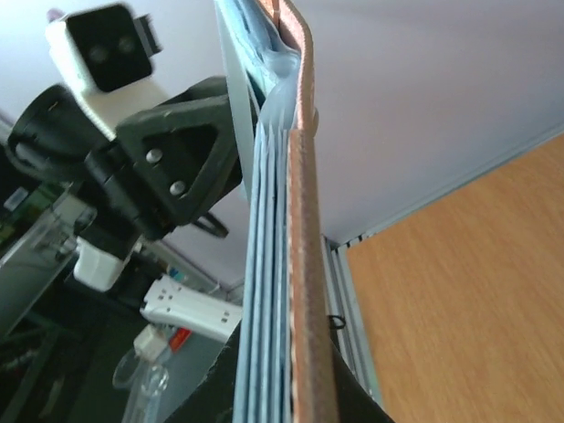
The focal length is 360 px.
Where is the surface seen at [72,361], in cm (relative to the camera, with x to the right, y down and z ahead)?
(-179.3, 128.1, 302.9)

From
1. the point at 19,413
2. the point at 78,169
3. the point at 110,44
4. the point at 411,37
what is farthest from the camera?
the point at 19,413

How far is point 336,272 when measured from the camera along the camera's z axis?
72.6cm

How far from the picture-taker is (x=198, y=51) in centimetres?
56.4

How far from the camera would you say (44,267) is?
2.702 feet

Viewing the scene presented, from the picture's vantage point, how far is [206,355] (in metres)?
0.793

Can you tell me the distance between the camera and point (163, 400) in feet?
2.573

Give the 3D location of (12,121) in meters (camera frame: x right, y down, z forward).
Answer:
(-0.482, -0.160, 0.625)

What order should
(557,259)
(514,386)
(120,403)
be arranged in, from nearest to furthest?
(514,386), (557,259), (120,403)

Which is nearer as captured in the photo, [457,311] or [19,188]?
[457,311]

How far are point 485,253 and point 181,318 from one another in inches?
18.35

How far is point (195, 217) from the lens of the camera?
0.194 meters

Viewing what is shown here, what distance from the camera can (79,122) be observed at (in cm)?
24.5

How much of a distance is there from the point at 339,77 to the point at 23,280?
0.797 m

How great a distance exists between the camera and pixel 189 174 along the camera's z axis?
19.0 centimetres

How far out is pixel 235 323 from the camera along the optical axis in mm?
499

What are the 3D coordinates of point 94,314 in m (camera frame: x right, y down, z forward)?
(-1.751, 0.963, 3.310)

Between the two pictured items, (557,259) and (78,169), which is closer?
(78,169)

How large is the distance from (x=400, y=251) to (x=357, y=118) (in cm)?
25.3

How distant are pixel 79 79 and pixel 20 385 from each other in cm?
367.8

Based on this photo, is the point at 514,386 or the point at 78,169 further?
the point at 514,386

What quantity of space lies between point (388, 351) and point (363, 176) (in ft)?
1.089

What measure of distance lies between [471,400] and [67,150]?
1.664 feet
